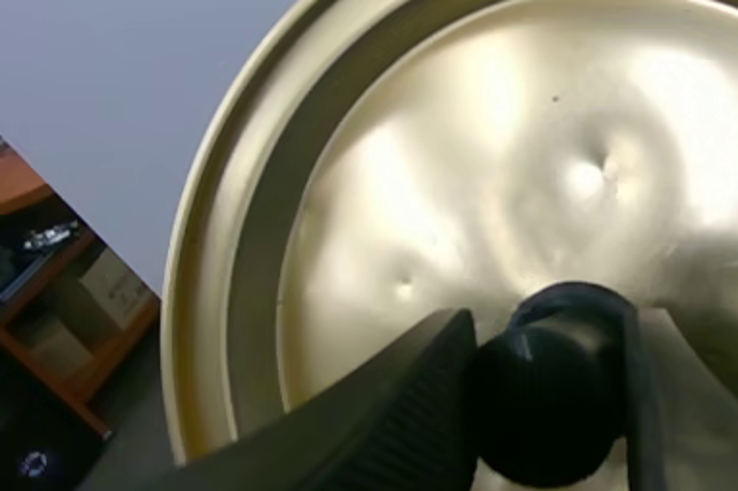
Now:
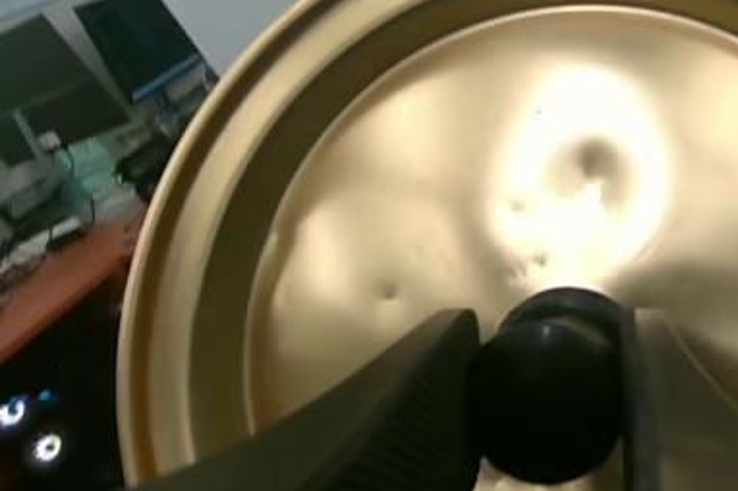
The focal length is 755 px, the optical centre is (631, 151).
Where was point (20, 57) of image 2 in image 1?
out of view
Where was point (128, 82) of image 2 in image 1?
out of view
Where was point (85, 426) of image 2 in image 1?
out of view
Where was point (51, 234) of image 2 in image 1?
out of view
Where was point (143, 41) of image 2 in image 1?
out of view
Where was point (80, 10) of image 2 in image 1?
out of view
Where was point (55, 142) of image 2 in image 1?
out of view
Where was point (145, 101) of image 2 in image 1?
out of view
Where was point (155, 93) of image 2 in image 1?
out of view
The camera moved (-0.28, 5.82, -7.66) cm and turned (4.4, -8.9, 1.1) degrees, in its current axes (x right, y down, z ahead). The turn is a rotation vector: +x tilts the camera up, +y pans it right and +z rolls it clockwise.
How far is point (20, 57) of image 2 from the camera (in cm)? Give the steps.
Match in image 1: out of view, so can't triangulate
Depth ≈ 225.1 cm
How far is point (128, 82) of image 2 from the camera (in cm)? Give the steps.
Match in image 1: out of view, so can't triangulate
Depth ≈ 260.7 cm
